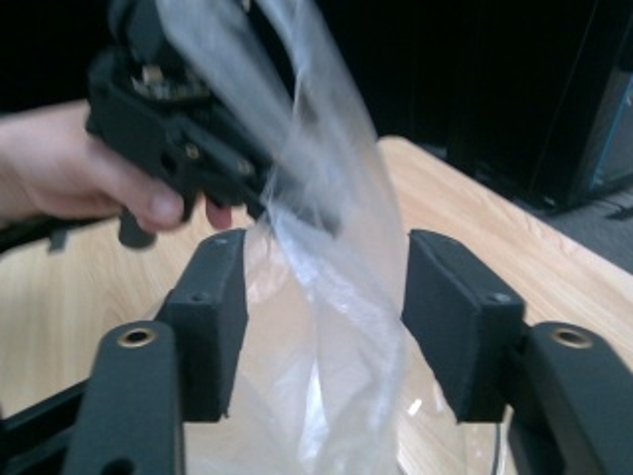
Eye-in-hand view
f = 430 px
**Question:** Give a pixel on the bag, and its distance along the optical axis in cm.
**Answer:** (x=339, y=228), 18.6 centimeters

